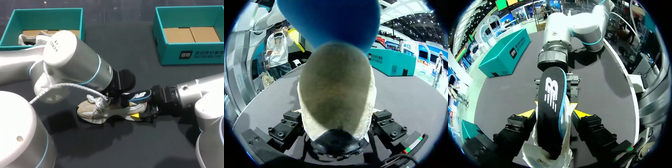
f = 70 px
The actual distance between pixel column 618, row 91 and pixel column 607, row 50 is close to 0.301 m.
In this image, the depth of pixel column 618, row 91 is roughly 0.230 m.
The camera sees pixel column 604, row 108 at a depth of 0.212 m.
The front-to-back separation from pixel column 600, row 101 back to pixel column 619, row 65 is 0.070 m.
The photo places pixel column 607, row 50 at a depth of 0.371 m.
